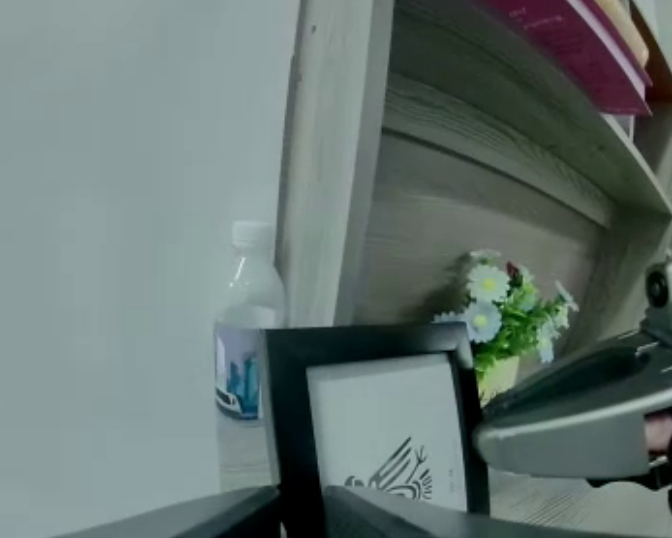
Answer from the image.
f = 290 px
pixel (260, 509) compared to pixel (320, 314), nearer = pixel (260, 509)
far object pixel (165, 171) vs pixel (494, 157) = pixel (494, 157)
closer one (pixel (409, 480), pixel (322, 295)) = pixel (409, 480)
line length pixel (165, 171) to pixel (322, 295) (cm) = 17.4
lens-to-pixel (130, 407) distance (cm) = 23.3
